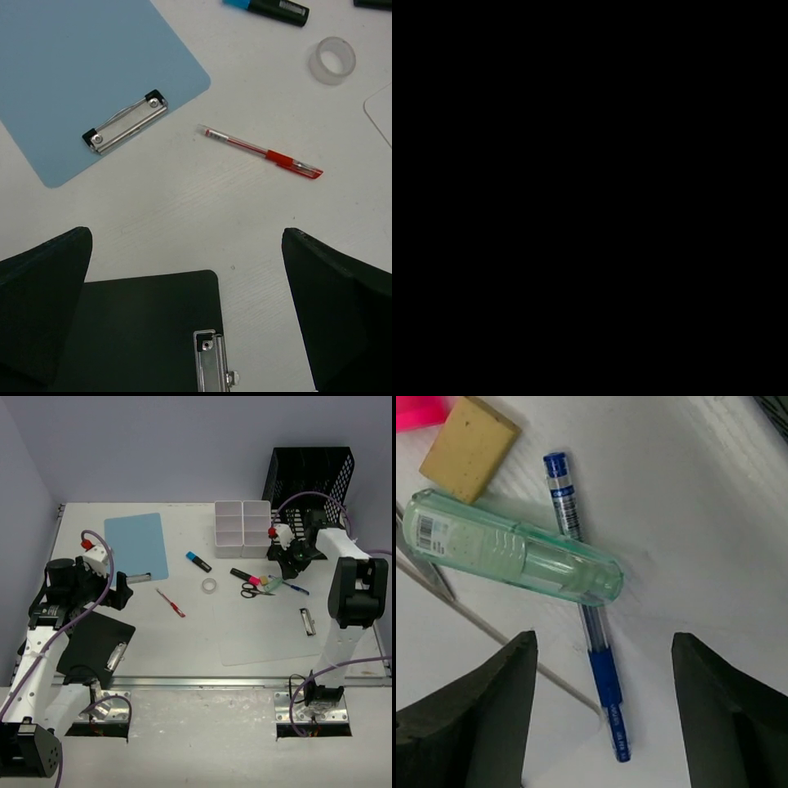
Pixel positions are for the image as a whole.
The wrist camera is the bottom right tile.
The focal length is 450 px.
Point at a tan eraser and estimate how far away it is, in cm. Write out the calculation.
Location: (471, 447)
Edges: (442, 489), (494, 408)
Span in the image = √((494 − 442)² + (489 − 408)²) = 96 px
True span ≈ 3.4 cm
Depth = focal length × true span / span in the image = 450 × 3.4 / 96 = 15.9 cm
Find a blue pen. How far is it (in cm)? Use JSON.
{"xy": [601, 665], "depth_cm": 19.4}
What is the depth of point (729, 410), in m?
0.157
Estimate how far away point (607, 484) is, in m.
0.169
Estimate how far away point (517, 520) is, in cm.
17.6
